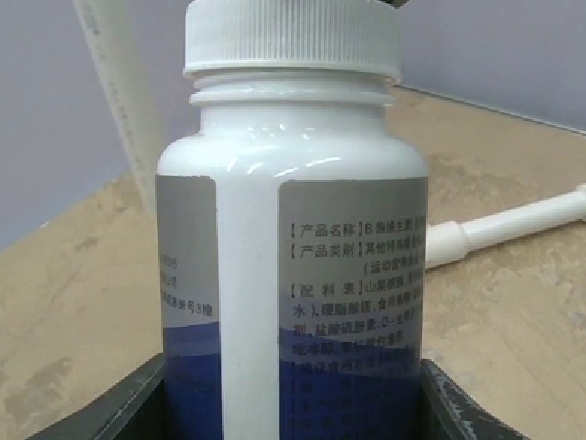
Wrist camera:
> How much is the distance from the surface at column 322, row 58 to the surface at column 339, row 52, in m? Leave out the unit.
0.003
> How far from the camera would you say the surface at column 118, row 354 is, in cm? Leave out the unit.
52.0
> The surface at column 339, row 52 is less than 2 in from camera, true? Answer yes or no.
no
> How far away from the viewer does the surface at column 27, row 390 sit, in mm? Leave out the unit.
504
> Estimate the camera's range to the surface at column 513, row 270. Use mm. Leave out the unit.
530
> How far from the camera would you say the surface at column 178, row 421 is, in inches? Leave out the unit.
4.5
